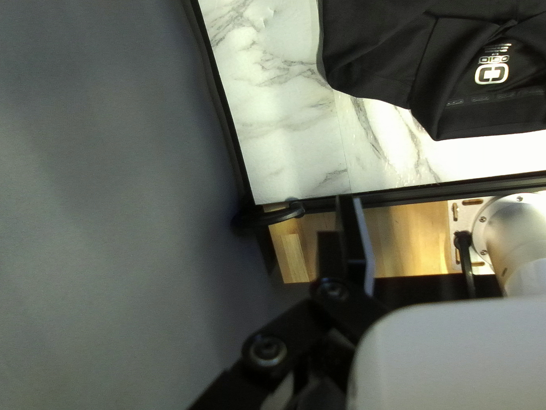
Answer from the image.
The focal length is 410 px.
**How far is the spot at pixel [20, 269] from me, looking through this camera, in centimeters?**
32.2 cm.

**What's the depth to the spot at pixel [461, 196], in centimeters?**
56.3 cm.

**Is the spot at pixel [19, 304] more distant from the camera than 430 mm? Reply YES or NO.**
NO.

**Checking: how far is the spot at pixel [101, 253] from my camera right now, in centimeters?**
39.8 cm.

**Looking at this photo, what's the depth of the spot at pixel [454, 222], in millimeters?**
594 mm.

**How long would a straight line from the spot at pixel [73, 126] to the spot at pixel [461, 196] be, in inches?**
19.0 in.

